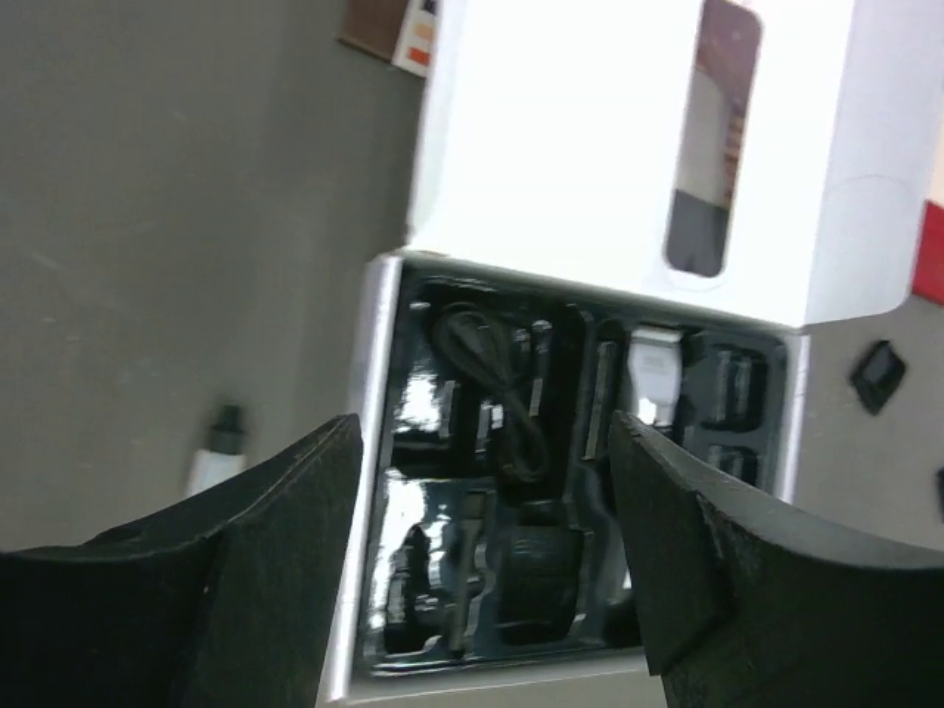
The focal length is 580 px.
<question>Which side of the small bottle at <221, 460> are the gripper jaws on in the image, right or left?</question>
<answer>right</answer>
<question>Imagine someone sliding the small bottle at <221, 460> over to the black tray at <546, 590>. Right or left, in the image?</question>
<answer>right</answer>
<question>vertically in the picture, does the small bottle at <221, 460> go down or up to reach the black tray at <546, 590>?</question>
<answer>down</answer>
